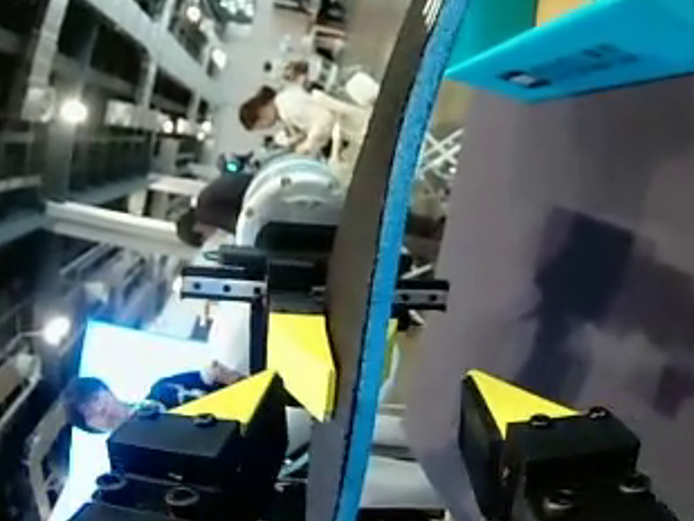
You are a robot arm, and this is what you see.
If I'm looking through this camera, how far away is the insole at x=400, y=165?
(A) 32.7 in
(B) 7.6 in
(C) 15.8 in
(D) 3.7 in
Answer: D
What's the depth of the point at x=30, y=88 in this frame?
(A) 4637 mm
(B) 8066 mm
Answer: A
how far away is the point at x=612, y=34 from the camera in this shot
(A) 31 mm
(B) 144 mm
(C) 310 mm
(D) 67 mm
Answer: C
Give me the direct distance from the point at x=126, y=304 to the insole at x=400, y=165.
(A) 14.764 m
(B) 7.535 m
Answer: B
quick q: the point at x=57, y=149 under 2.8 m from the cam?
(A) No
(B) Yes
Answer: A
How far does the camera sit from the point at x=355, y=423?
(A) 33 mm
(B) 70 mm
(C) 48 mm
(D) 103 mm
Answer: D
